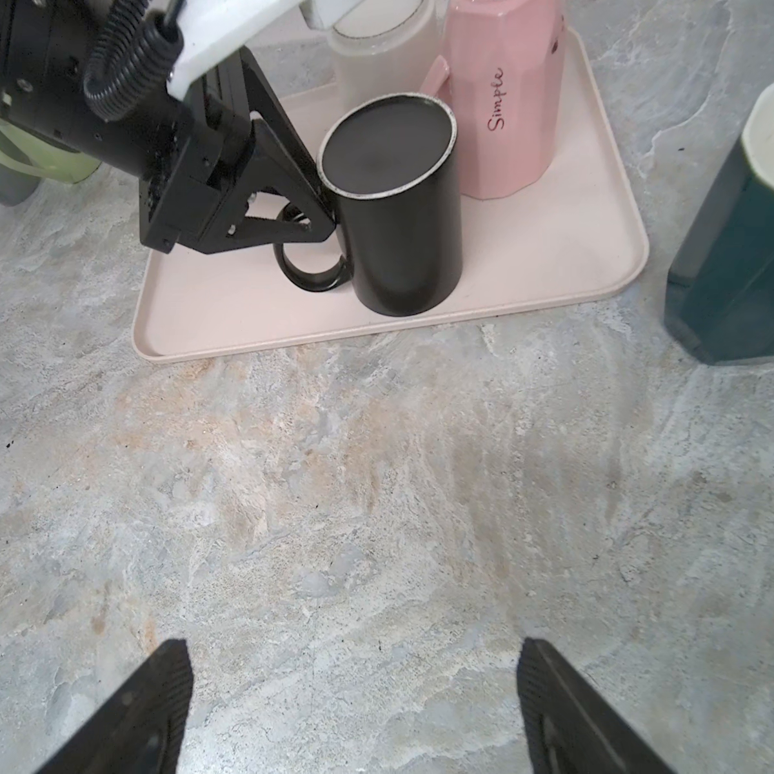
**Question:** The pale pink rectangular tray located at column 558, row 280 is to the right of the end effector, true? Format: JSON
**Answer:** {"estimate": true}

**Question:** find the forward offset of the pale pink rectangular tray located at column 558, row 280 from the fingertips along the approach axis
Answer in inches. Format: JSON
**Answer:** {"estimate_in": 9.4}

